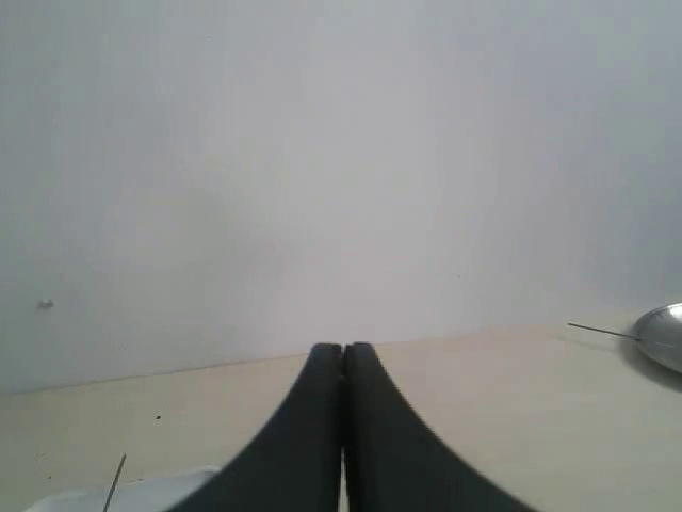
In this photo, of the spot at (638, 456) and the spot at (545, 386), the more distant one is the spot at (545, 386).
Out of the spot at (504, 158) and the spot at (276, 457), closest to the camera is the spot at (276, 457).
From the viewpoint of this photo, the spot at (540, 400) is 51.2 centimetres away.
The z-distance from the camera to the spot at (500, 235) is 68.4 centimetres.
